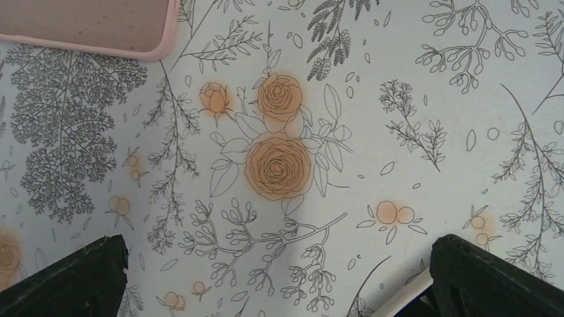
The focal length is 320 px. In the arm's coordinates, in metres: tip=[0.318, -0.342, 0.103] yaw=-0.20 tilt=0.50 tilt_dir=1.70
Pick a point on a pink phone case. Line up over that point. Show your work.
Pink phone case: pixel (74, 5)
Where the gripper would land: (305, 202)
Gap right in the picture ~ -0.148 m
Gap up in the picture ~ 0.127 m
Picture right, in the arm's axes = (cos(yaw), sin(yaw)) = (cos(-0.20), sin(-0.20)) = (0.980, -0.199)
Picture up, in the arm's axes = (-sin(yaw), cos(yaw)) = (0.199, 0.980)
Move = gap right * picture right + gap up * picture up = -0.148 * (0.980, -0.199) + 0.127 * (0.199, 0.980) = (-0.120, 0.154) m
Target = tip + move = (0.318, -0.342) + (-0.120, 0.154) = (0.198, -0.188) m
Distance to move = sqrt((-0.120)**2 + 0.154**2) = 0.195 m
Already lined up (within 0.02 m)? 0.195 >= 0.02, so no
